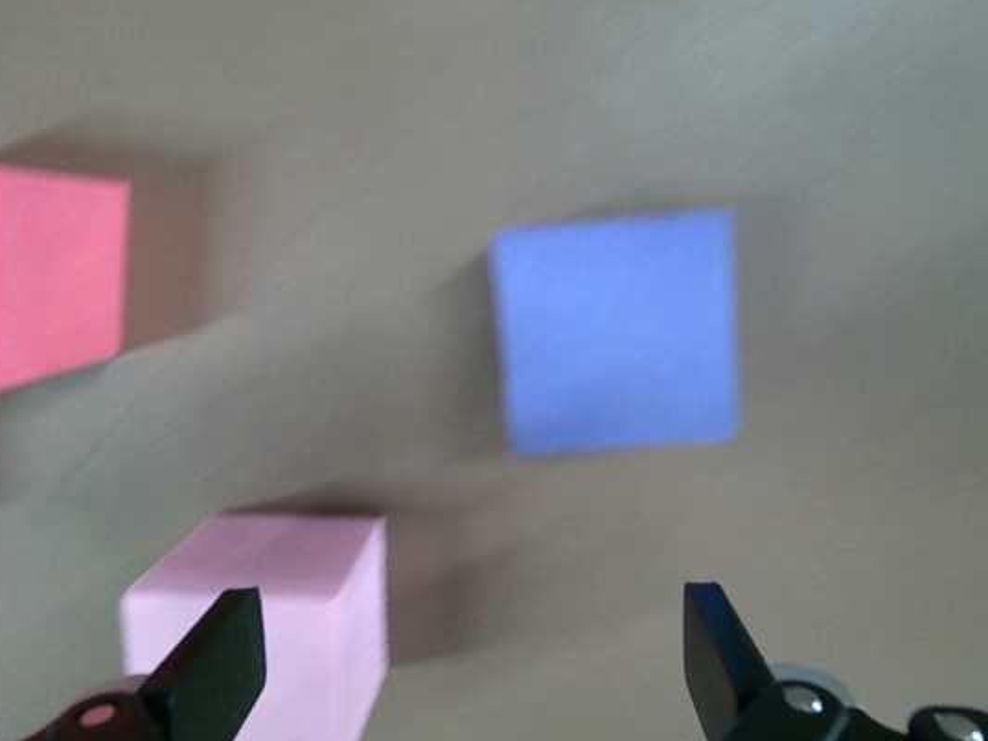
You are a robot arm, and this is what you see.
How would you describe where the pink block seen at x=24, y=241 is, relative to the fingers, on all three gripper axes? (in centimetres)
Answer:
12.8 left, then 8.2 up, then 4.5 forward
